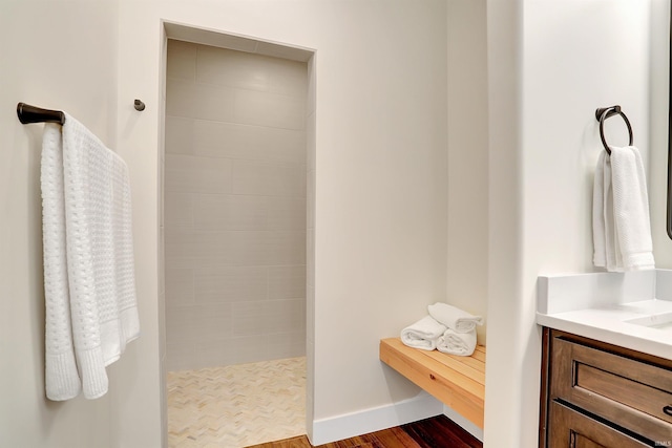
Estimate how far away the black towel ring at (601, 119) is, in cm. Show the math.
Opposite edges: (599, 107), (610, 155)
Physical span ≈ 16.4 cm
Apparent span = √((610 − 599)² + (155 − 107)²) = 49 px
Focal length ≈ 340 px
Depth = focal length × physical span / apparent span = 340 × 16.4 / 49 = 113.8 cm
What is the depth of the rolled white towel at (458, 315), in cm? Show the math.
Opposite edges: (427, 307), (476, 327)
Physical span ≈ 27.9 cm
Apparent span = √((476 − 427)² + (327 − 307)²) = 53 px
Depth = focal length × physical span / apparent span = 340 × 27.9 / 53 = 179.0 cm
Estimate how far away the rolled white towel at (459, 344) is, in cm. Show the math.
Opposite edges: (436, 342), (476, 344)
Physical span ≈ 20.7 cm
Apparent span = √((476 − 436)² + (344 − 342)²) = 40 px
Depth = focal length × physical span / apparent span = 340 × 20.7 / 40 = 175.9 cm
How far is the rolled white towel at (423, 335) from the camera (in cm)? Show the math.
Opposite edges: (402, 329), (436, 348)
Physical span ≈ 20.9 cm
Apparent span = √((436 − 402)² + (348 − 329)²) = 39 px
Depth = focal length × physical span / apparent span = 340 × 20.9 / 39 = 182.2 cm
